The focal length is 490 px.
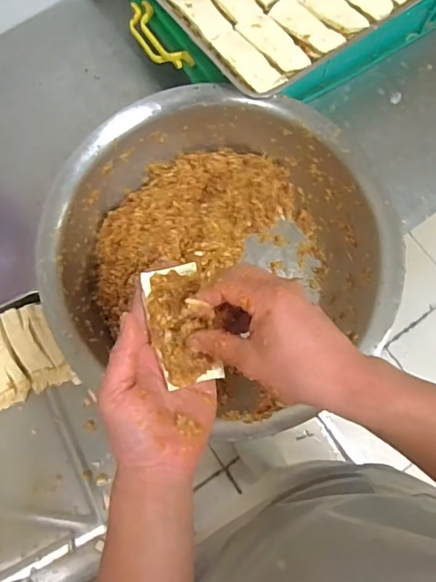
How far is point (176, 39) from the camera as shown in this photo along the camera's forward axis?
0.72 meters

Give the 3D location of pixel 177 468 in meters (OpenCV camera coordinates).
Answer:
(-0.033, 0.146, 0.417)

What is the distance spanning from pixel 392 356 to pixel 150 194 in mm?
1059

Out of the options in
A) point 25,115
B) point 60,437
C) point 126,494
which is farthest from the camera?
point 25,115

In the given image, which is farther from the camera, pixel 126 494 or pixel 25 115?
pixel 25 115

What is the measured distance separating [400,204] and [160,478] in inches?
24.36

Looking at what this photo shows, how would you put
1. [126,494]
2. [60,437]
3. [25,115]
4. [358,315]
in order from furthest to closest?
[25,115], [60,437], [358,315], [126,494]

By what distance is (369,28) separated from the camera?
2.275ft

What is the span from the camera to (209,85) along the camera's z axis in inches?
26.96

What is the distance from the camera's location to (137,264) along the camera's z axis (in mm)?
703

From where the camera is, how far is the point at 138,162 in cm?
74.9

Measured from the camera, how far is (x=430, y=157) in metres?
0.83

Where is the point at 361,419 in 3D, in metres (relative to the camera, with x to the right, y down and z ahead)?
(0.106, 0.093, 0.366)

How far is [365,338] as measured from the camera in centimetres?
62.9

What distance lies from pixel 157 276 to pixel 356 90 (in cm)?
60.8

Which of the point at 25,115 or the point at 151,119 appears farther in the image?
the point at 25,115

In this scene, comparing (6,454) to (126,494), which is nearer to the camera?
(126,494)

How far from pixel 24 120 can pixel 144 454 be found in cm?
64.9

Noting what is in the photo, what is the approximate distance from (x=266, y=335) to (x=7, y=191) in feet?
2.04

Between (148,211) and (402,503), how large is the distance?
49.5cm

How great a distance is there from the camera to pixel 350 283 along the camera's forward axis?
724 millimetres

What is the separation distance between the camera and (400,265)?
0.64m

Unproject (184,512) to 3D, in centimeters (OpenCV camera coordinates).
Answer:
(-2.8, 18.2, 41.8)
